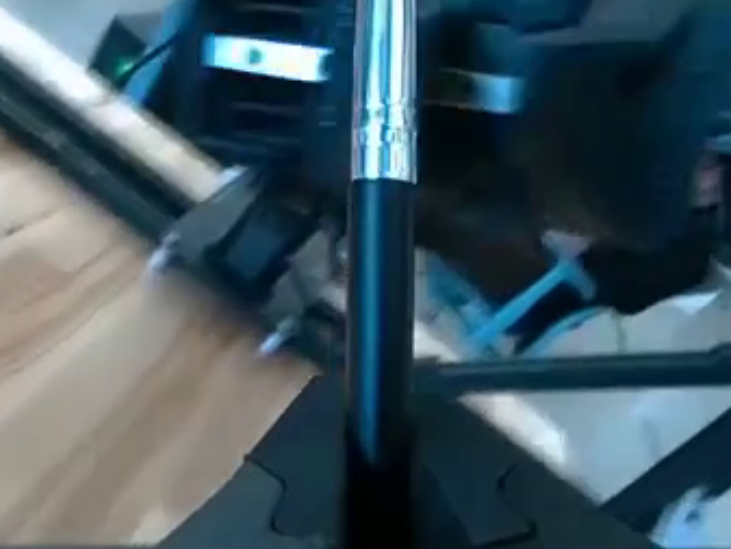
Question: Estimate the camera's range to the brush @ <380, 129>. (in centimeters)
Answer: ~9.3 centimeters

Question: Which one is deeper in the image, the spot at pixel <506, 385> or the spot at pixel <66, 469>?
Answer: The spot at pixel <506, 385>

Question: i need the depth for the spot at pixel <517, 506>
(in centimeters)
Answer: ~6.7 centimeters

